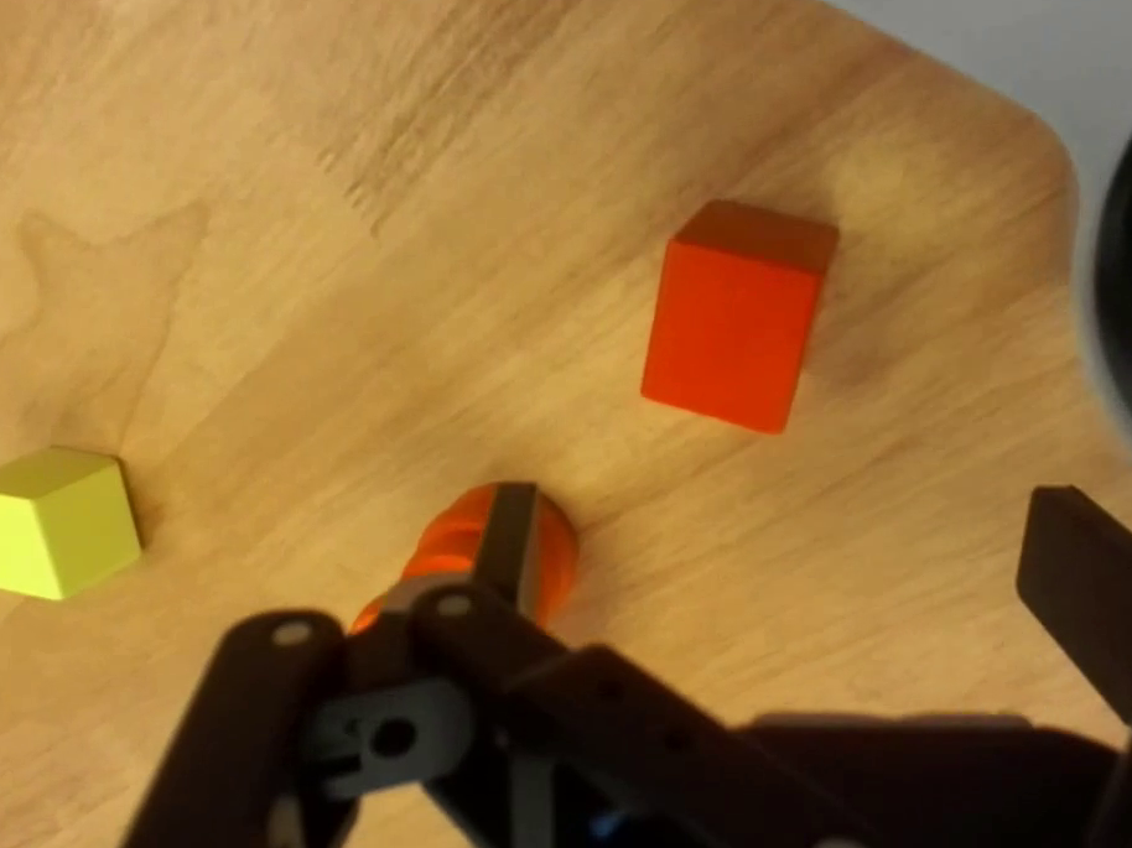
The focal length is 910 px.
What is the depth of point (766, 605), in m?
0.22
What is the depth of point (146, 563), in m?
0.29
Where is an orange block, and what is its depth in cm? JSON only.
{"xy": [746, 254], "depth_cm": 15.8}
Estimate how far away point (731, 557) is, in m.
0.22
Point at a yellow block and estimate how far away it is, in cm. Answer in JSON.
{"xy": [46, 508], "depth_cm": 25.4}
